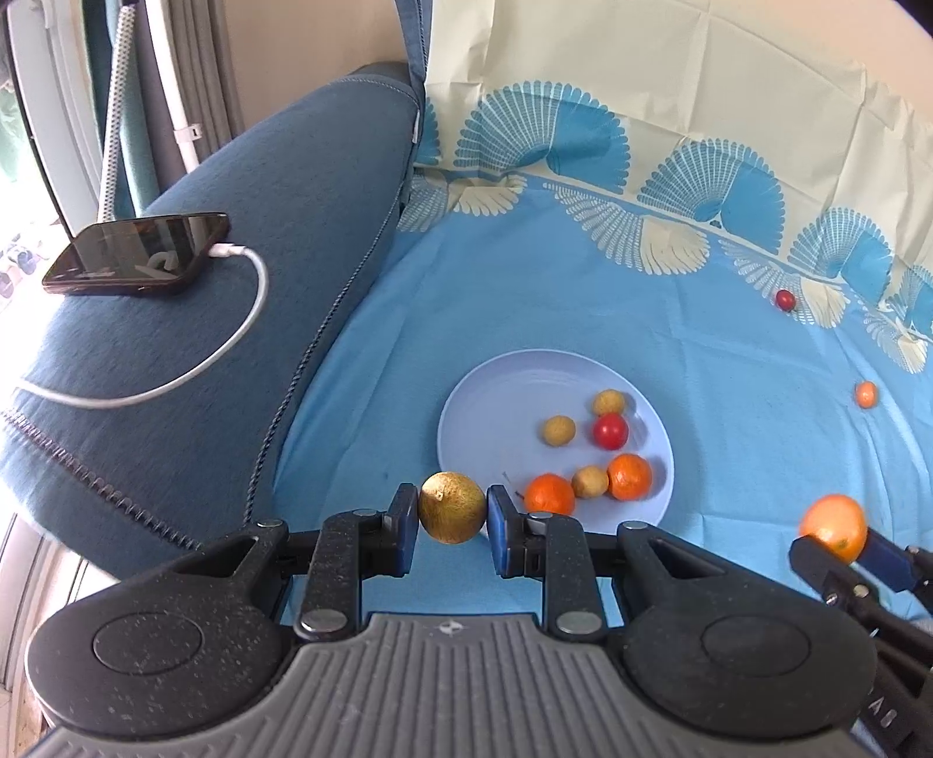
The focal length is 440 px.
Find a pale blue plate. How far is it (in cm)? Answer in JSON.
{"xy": [484, 409], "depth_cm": 36.6}
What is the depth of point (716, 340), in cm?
45.7
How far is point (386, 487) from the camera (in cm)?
33.2
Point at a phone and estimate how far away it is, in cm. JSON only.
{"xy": [137, 254], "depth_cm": 22.8}
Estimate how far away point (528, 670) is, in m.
0.050
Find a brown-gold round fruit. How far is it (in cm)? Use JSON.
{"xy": [452, 506], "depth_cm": 12.9}
